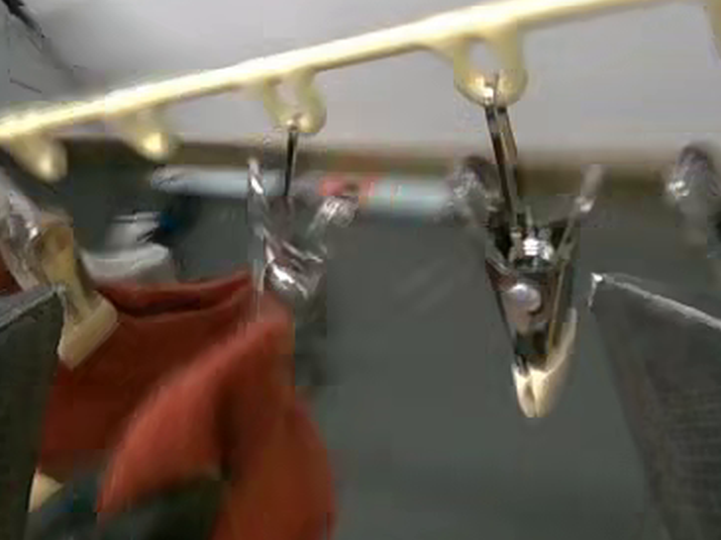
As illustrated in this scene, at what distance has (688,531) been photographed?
0.288 ft

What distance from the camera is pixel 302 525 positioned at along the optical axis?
7.29 inches

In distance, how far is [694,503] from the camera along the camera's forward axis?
87 millimetres

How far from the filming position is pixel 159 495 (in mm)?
145

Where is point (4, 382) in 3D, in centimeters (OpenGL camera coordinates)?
(-3.8, -1.2, -7.9)

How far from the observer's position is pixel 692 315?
0.09 meters

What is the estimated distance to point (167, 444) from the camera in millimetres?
144

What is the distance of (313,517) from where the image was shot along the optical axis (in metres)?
0.19

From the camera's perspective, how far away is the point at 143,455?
0.470ft

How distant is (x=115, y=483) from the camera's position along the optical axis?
5.66 inches

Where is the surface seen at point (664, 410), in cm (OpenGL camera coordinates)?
(3.4, -1.6, -9.2)
